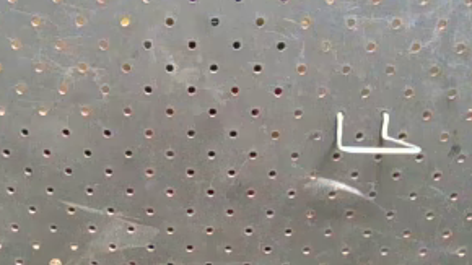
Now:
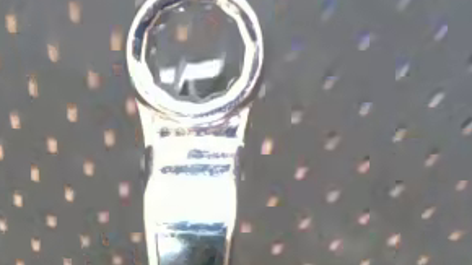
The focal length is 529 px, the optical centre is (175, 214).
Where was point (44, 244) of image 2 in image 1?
out of view
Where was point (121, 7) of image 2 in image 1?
out of view
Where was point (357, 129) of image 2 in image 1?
out of view
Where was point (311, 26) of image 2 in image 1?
out of view
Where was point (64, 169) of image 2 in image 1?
out of view
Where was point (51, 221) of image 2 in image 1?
out of view
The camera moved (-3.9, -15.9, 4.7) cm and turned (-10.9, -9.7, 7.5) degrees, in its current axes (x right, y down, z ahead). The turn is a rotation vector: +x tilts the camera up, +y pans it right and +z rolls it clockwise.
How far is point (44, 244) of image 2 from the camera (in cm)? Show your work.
Match in image 1: out of view, so can't triangulate
Estimated depth ≈ 26.1 cm
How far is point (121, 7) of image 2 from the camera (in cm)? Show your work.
Match in image 1: out of view, so can't triangulate
Estimated depth ≈ 19.3 cm
